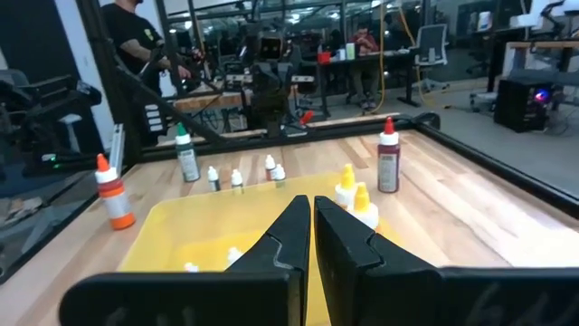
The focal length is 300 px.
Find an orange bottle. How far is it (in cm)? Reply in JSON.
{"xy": [111, 188], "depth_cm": 43.5}
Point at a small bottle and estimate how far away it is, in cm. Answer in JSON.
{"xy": [389, 146], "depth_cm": 45.2}
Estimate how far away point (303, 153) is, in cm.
69.1
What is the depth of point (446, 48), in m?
4.430
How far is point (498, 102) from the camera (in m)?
3.305
